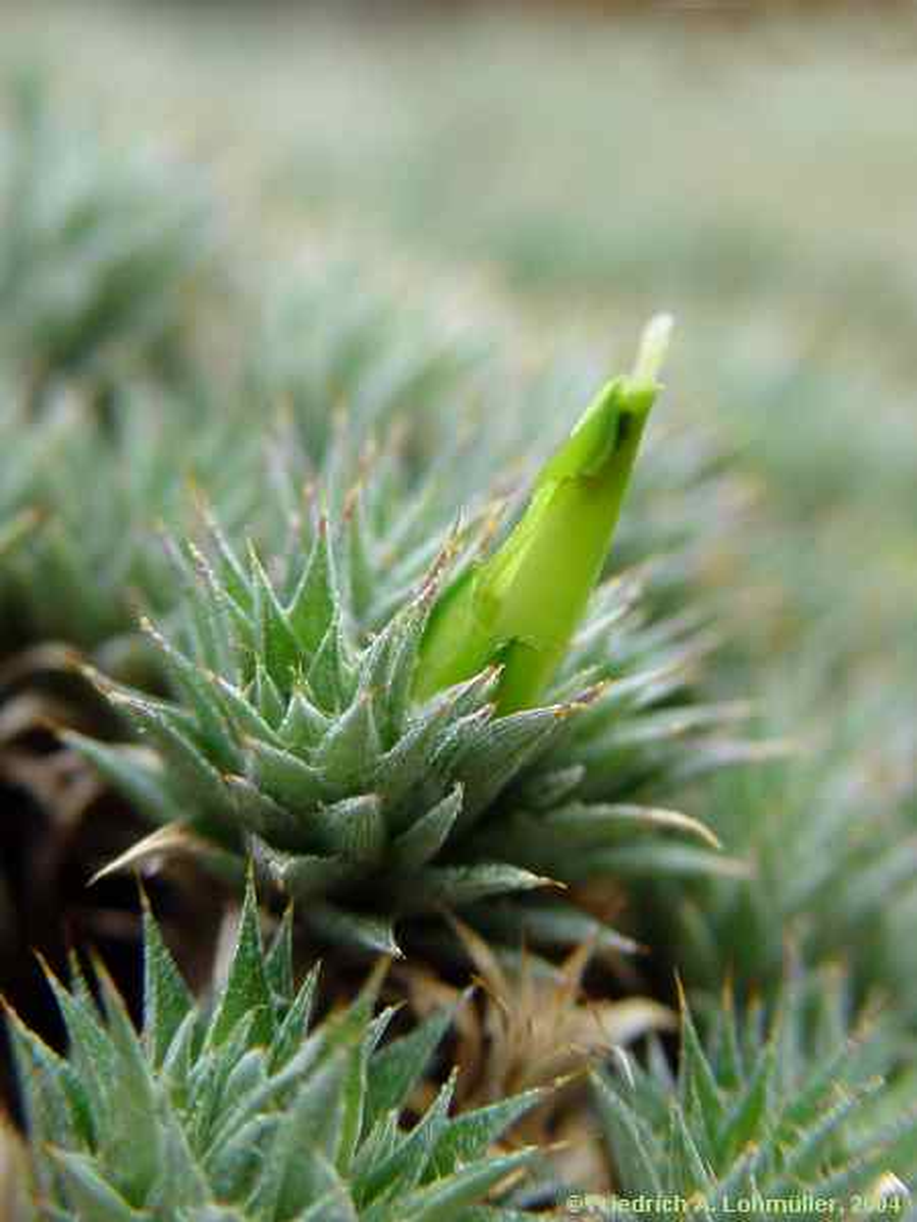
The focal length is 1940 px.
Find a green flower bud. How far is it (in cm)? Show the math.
Location: (547, 552)
Endpoints: (428, 695), (669, 320)
Apparent size = √((669 − 428)² + (695 − 320)²) = 446 px
True size ≈ 2.5 cm
Depth = focal length × true size ÷ apparent size = 1940 × 2.5 ÷ 446 = 10.9 cm
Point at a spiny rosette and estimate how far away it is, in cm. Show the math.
Location: (430, 713)
Endpoints: (113, 781), (699, 646)
Apparent size = √((699 − 113)² + (781 − 646)²) = 601 px
True size ≈ 3.5 cm
Depth = focal length × true size ÷ apparent size = 1940 × 3.5 ÷ 601 = 11.3 cm
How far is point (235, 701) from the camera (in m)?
0.108
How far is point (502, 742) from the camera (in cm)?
10.8
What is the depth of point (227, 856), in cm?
11.5
